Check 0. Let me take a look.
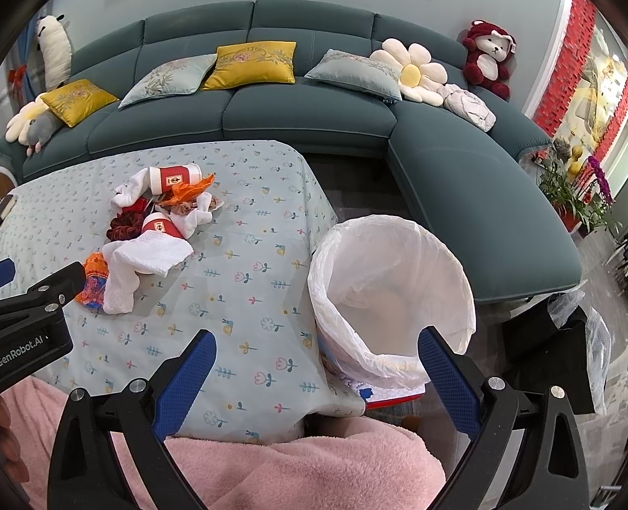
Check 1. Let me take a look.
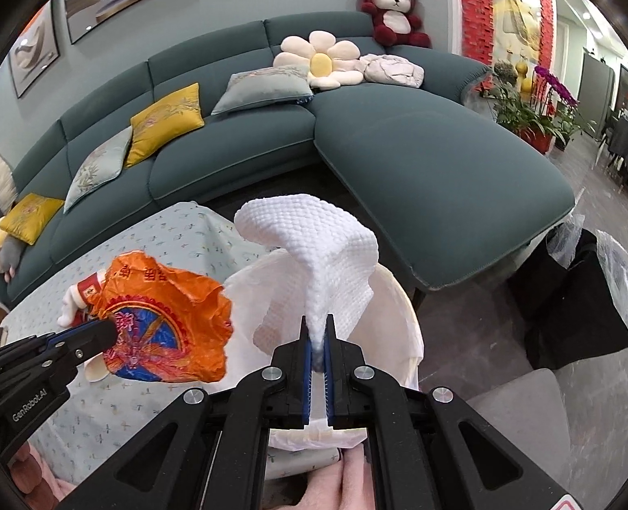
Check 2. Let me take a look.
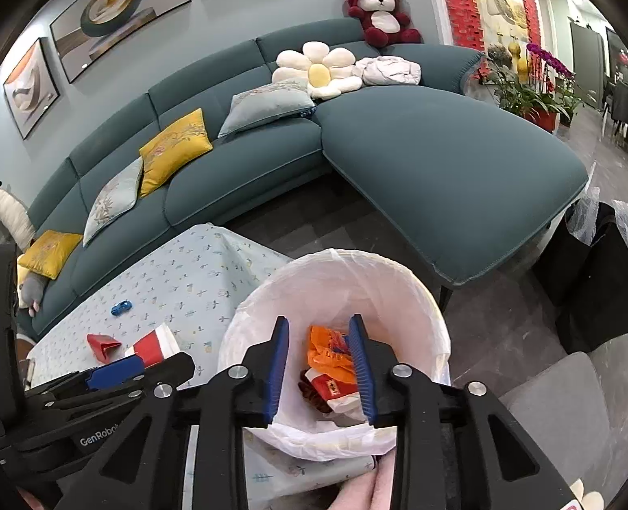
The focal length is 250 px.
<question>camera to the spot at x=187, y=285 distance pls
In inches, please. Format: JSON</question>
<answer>{"value_in": 16.4}</answer>
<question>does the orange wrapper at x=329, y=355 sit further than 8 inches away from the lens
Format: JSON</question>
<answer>{"value": true}</answer>
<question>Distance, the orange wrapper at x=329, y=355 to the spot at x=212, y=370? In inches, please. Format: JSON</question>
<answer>{"value_in": 7.0}</answer>
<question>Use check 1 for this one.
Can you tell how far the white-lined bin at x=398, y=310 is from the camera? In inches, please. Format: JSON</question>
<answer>{"value_in": 11.2}</answer>
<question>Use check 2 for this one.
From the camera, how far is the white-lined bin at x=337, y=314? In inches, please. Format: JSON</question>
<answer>{"value_in": 16.1}</answer>
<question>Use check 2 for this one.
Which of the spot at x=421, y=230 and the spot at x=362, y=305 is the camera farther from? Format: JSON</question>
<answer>{"value": "spot at x=421, y=230"}</answer>
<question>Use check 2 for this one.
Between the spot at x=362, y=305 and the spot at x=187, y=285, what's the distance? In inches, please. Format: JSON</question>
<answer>{"value_in": 12.2}</answer>
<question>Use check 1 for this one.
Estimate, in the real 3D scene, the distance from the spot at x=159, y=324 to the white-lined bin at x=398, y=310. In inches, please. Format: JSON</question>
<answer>{"value_in": 9.8}</answer>
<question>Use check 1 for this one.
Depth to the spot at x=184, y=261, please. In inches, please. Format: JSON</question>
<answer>{"value_in": 15.4}</answer>
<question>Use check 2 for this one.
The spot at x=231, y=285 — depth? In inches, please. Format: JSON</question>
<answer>{"value_in": 16.1}</answer>
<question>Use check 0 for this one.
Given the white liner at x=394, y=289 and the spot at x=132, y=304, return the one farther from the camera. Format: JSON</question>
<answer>{"value": "white liner at x=394, y=289"}</answer>
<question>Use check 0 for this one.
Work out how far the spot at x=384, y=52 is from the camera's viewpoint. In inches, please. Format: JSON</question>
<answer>{"value_in": 40.7}</answer>
